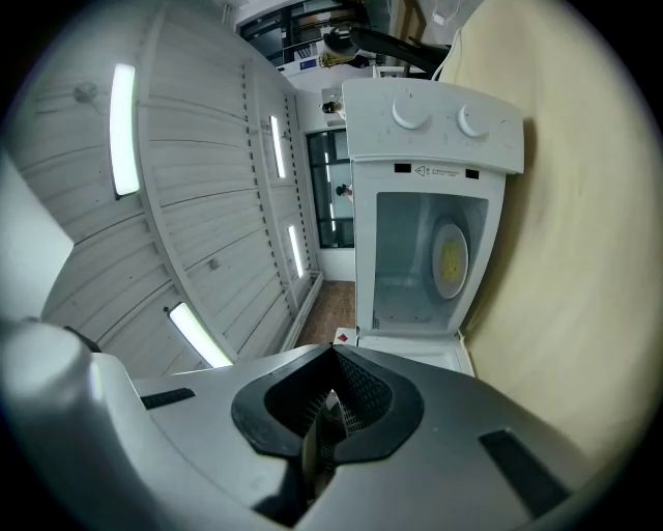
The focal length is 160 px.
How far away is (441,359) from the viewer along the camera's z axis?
0.502ft

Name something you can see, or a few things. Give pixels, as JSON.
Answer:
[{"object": "table", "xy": [580, 259]}, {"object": "open microwave", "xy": [429, 136]}]

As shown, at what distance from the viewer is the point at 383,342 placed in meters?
0.19

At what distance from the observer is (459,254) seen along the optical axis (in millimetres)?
147
